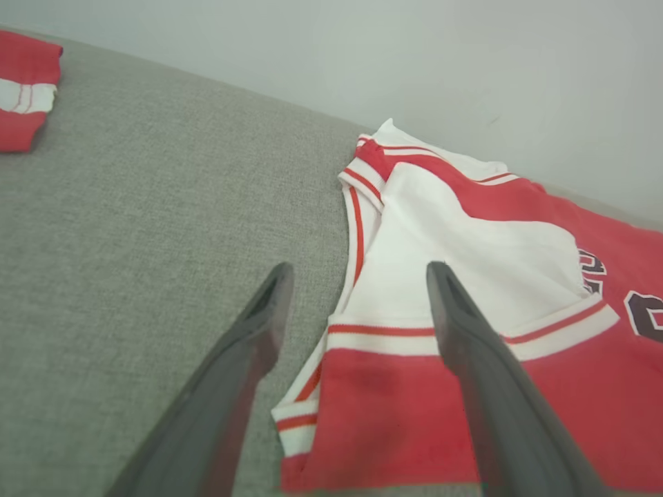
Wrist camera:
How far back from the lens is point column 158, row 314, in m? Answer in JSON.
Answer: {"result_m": 0.13}
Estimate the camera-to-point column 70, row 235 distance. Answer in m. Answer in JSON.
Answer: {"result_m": 0.15}
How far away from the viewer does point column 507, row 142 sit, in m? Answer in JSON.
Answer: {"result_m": 0.49}
